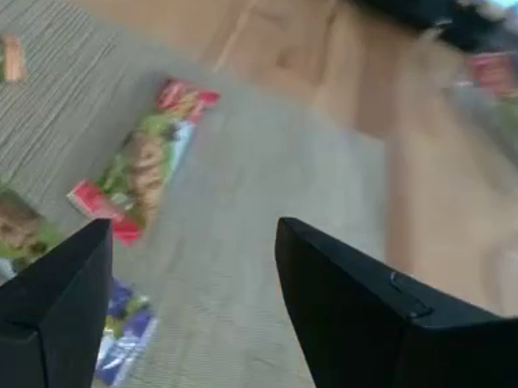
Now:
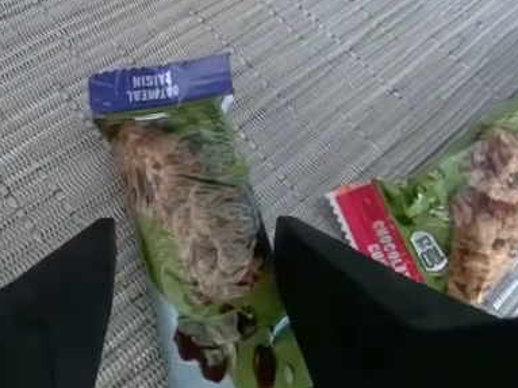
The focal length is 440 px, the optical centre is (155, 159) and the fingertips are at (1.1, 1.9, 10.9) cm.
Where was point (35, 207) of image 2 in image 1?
out of view
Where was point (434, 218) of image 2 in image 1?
[120, 185]
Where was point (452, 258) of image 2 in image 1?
[133, 200]
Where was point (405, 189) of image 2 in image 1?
[102, 177]
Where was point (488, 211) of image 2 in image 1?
[139, 173]
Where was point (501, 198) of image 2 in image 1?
[143, 164]
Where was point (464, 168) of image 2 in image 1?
[125, 156]
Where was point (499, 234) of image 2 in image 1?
[147, 181]
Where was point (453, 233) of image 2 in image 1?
[129, 188]
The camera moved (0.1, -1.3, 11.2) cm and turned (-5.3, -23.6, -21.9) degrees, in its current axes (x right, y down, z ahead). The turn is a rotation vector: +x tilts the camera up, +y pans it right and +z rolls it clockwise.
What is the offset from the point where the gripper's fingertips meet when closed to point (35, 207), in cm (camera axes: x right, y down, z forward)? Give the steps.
In image 1: out of view, so can't triangulate
Depth by eye: about 11.9 cm
Right of the camera = (x - centre x) * depth / focal length = (35 - 155) * 11.9 / 440 = -3.2 cm
Down from the camera = (y - centre y) * depth / focal length = (207 - 159) * 11.9 / 440 = 1.3 cm
From the fingertips = (right, down, depth) - fingertips = (-3.2, 1.3, 11.9) - (1.1, 1.9, 10.9) = (-4.3, -0.6, 1.0) cm
Between the fingers? maybe
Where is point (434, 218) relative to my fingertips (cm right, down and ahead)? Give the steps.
In image 1: (120, 185)
Lens distortion: small
With the camera's turn undone = (120, 185) rotated by (5.3, 23.6, 21.9) degrees = (303, 165)
Parallax in x = 303 - 434 = -131 px
Pixels from centre = 303 - 155 = 148 px
Depth = (focal length * move right - pixels from centre * move ahead) / parallax = (440 * 0.1 - 148 * 11.2) / (-131) = (44 - 1657.6) / (-131) = -1613.6 / (-131) = 12.3 cm
Right of the camera = (x - centre x) * depth / focal length = (434 - 155) * 12.3 / 440 = 7.8 cm
Down from the camera = (y - centre y) * depth / focal length = (218 - 159) * 12.3 / 440 = 1.6 cm
From the fingertips = (right, down, depth) - fingertips = (7.8, 1.6, 12.3) - (1.1, 1.9, 10.9) = (6.7, -0.3, 1.4) cm
Between the fingers? no
